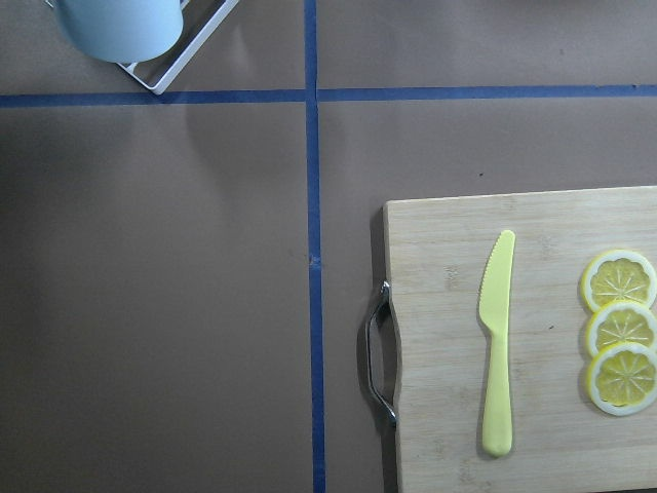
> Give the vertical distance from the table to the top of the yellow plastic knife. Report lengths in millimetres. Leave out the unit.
16
